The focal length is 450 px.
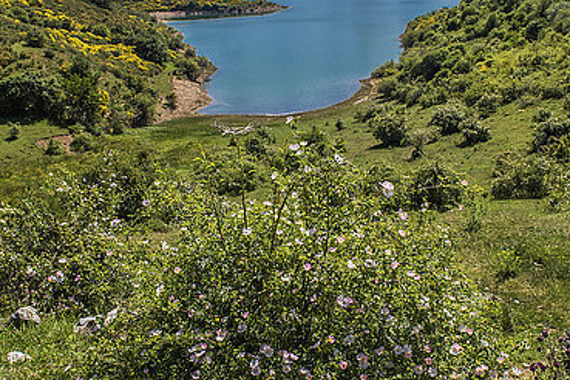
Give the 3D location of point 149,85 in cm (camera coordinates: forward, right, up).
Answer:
(6519, -1942, 1499)

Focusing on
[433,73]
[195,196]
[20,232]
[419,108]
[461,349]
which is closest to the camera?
[461,349]

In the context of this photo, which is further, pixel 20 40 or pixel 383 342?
pixel 20 40

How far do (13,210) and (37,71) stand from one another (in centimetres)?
4653

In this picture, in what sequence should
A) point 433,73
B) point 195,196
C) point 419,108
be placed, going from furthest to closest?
point 433,73, point 419,108, point 195,196

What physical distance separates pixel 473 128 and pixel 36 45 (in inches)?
2211

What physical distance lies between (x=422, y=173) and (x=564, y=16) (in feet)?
177

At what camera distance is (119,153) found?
2612 centimetres

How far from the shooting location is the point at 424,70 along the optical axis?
62.2m

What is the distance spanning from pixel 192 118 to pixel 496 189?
1772 inches

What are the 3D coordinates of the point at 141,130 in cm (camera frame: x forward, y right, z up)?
(5193, -1628, 681)

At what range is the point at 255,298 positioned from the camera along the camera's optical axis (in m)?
4.40

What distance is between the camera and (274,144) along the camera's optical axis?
39.8 meters

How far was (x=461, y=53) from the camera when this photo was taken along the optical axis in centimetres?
6425

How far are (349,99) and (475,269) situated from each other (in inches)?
2202

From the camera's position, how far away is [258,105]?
2576 inches

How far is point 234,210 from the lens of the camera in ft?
18.2

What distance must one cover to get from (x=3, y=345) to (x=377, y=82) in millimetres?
70488

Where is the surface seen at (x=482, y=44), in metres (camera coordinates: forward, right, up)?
(67.65, 30.18, 22.29)

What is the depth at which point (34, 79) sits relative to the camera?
46.9m

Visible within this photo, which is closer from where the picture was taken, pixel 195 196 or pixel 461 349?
pixel 461 349

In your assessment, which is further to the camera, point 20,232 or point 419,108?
point 419,108

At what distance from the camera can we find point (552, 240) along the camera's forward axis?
12.1 meters
